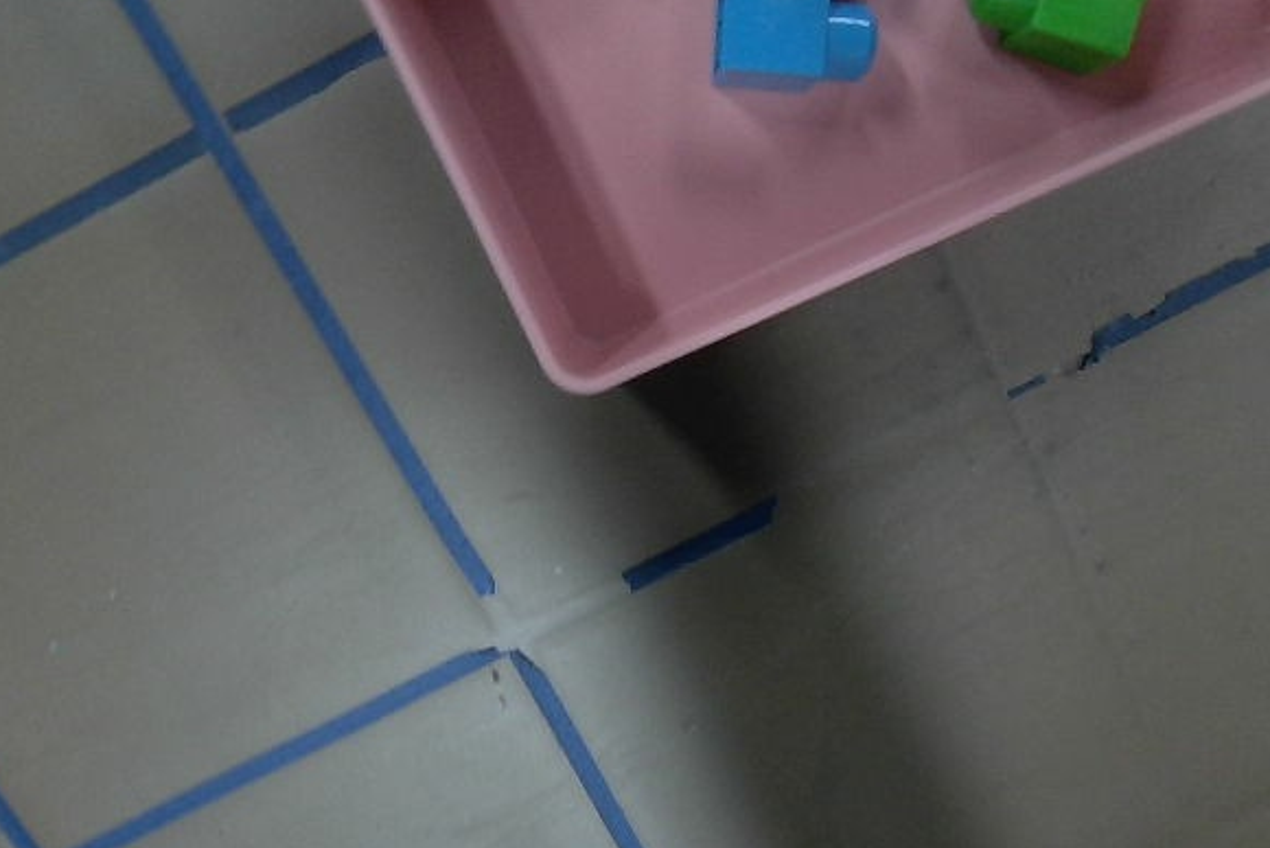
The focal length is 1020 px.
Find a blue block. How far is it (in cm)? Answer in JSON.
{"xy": [787, 36], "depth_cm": 36.4}
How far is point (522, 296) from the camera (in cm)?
31.6
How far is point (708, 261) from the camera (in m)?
0.41
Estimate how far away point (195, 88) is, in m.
0.39
